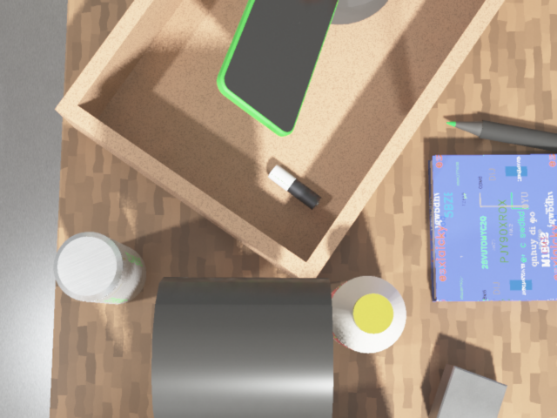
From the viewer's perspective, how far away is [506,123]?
33.46 inches

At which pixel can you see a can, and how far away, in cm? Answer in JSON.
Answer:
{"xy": [98, 269], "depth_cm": 70.0}

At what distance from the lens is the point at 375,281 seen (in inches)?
28.52

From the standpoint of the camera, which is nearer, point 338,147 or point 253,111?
point 253,111

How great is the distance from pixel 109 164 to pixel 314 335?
365 millimetres

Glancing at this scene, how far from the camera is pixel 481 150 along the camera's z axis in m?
0.847

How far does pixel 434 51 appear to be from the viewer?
855 millimetres

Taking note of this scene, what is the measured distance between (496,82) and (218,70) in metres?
0.258

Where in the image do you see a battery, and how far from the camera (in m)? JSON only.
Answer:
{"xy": [294, 187], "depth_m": 0.825}

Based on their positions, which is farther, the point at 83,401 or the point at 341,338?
the point at 83,401

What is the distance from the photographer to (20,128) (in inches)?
68.18

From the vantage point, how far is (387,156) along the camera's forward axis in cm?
77.0

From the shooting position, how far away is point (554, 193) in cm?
81.7

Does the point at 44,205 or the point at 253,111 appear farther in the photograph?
the point at 44,205

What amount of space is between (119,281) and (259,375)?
0.200 metres

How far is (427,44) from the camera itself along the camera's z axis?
85.6cm

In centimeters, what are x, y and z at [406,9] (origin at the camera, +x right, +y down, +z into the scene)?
(11.9, -18.6, 86.0)

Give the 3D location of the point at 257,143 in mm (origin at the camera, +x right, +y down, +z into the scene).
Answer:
(-20, -60, 845)

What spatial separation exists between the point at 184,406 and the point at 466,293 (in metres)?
0.341
